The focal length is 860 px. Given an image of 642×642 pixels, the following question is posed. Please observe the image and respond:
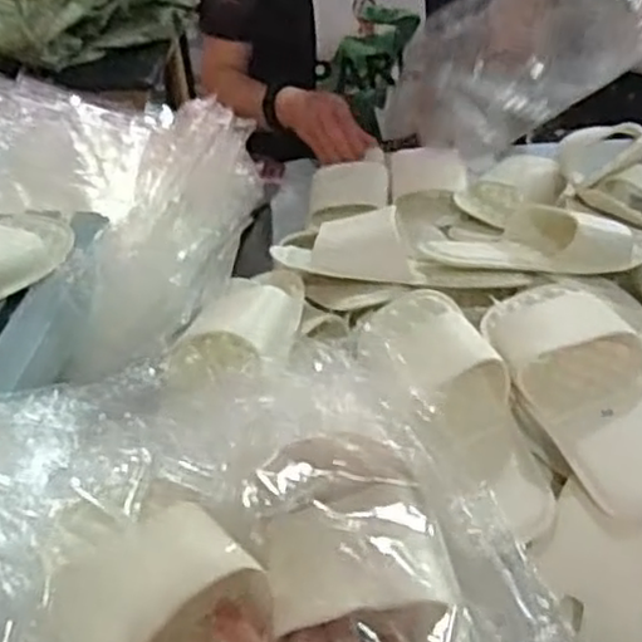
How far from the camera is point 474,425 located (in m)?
0.62

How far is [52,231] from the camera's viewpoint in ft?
2.66

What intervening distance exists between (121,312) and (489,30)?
0.51m

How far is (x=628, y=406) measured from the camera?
583mm

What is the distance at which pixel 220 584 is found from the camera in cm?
48.9

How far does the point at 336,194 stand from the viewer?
0.99 m

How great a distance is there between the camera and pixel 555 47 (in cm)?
87.6

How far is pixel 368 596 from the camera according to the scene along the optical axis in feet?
1.60

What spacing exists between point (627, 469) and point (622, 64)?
425mm

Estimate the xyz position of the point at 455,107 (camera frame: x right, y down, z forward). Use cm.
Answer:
(15.0, -23.5, 94.2)

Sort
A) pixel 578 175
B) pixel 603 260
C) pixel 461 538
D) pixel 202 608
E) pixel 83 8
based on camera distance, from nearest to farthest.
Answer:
pixel 202 608
pixel 461 538
pixel 603 260
pixel 578 175
pixel 83 8

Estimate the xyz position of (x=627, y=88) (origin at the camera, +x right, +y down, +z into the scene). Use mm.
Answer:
(470, -356, 1277)

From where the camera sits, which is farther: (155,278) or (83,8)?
(83,8)

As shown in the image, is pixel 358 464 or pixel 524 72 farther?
pixel 524 72

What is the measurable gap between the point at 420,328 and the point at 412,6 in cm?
64.9

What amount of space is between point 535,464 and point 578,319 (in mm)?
116

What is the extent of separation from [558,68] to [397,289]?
321mm

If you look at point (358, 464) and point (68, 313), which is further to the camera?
point (68, 313)

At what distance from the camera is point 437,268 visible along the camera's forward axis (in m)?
0.76

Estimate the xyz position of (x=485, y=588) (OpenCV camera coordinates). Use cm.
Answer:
(10.3, 16.7, 52.1)

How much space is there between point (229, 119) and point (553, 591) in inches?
26.41

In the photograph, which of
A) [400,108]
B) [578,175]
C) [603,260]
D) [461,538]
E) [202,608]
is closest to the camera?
[202,608]

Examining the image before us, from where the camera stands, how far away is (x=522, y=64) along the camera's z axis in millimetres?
904
